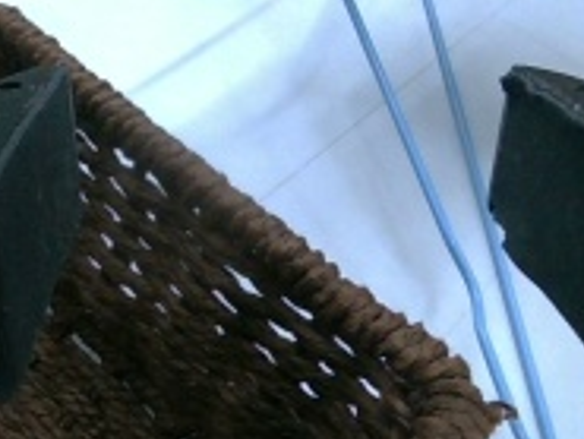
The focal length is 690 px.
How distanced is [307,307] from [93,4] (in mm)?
266

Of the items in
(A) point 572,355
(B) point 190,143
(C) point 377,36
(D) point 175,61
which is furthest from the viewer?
(C) point 377,36

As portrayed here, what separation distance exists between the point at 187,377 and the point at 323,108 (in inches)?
6.94

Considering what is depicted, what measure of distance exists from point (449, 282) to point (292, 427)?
0.14m

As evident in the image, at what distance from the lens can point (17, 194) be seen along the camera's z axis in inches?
3.28

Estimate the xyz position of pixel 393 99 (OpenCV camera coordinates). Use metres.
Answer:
(0.050, -0.061, 0.346)

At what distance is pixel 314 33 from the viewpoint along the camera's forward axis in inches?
14.36

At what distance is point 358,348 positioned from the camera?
0.14m

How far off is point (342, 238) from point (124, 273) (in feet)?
0.41

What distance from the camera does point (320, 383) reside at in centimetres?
15.0

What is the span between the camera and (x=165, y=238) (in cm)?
16.5

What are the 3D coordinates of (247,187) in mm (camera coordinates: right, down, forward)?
(-19, -14, 295)

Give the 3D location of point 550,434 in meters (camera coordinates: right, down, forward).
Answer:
(0.092, 0.076, 0.257)

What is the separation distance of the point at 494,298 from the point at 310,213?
8.2 centimetres

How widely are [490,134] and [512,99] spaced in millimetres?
243

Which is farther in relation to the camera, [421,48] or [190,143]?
[421,48]

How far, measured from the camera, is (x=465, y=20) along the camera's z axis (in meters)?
0.40

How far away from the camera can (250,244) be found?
0.14 m

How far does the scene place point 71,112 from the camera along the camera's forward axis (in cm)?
11.0

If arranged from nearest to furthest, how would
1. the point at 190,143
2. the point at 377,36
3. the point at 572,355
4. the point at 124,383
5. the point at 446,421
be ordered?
the point at 446,421, the point at 124,383, the point at 572,355, the point at 190,143, the point at 377,36

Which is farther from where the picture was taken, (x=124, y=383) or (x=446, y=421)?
(x=124, y=383)

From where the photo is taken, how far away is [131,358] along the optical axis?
0.23 m

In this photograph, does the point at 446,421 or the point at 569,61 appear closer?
the point at 446,421
